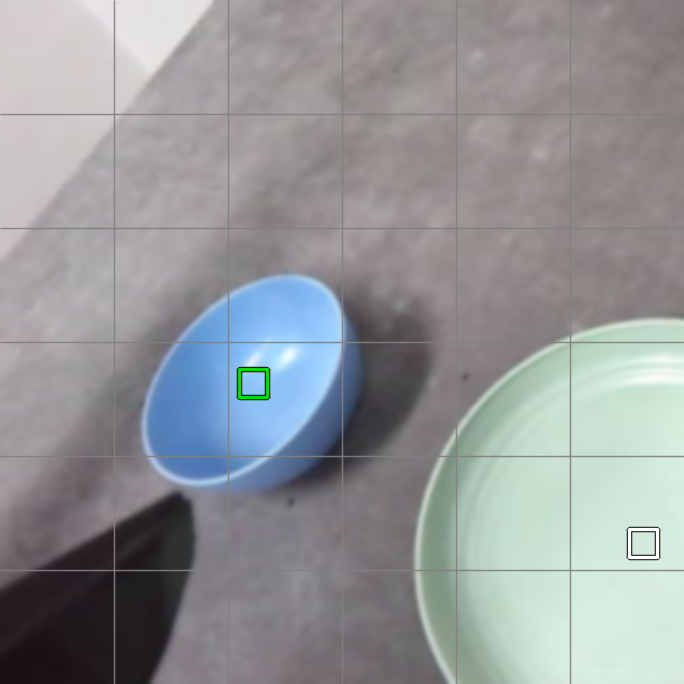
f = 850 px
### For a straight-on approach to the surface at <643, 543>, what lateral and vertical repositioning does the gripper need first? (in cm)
7.5 centimetres right, 15.6 centimetres down

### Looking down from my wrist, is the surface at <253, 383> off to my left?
yep

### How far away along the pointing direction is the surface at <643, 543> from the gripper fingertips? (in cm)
20.5 centimetres

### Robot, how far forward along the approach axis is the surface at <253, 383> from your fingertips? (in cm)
37.9 centimetres

